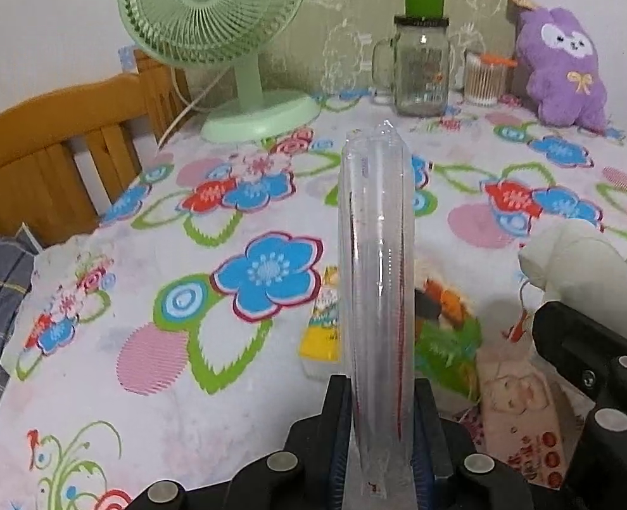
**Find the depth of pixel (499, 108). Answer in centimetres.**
51.4

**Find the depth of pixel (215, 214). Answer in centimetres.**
35.8

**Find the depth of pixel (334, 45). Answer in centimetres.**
56.5

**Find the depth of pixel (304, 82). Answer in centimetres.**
60.9

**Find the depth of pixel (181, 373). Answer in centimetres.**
22.5

